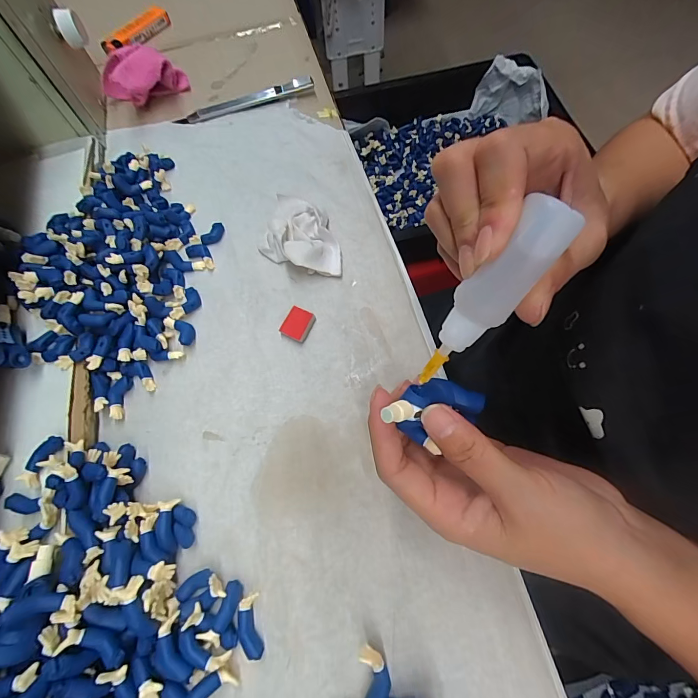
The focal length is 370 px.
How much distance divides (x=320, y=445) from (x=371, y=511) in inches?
1.93

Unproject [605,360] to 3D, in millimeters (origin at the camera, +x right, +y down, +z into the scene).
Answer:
(151, 7, 220)

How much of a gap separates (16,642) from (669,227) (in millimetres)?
380

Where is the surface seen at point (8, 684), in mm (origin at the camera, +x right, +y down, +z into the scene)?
(-150, 148, 164)

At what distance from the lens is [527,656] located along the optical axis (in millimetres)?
186

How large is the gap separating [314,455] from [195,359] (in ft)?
0.36

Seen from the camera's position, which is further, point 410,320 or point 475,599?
point 410,320

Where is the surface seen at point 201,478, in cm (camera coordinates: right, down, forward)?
(-9.1, 8.0, 23.0)

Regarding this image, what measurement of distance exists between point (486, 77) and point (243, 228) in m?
0.56

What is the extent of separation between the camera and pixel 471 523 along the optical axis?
0.539 ft

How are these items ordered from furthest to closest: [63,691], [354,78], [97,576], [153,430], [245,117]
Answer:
[354,78] > [245,117] > [153,430] > [97,576] > [63,691]

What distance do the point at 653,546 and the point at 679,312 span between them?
0.373 feet

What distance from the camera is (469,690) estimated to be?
0.599ft

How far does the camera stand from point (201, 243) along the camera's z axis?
29.5 centimetres

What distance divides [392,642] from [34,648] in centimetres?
16.9

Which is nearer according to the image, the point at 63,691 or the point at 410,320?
the point at 63,691

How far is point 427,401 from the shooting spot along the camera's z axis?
173mm

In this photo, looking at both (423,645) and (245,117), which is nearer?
(423,645)

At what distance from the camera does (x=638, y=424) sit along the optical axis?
198 mm

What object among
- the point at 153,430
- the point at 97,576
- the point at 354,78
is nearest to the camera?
the point at 97,576

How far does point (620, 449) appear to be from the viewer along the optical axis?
205mm

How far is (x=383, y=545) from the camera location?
208 mm

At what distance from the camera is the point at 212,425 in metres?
0.24
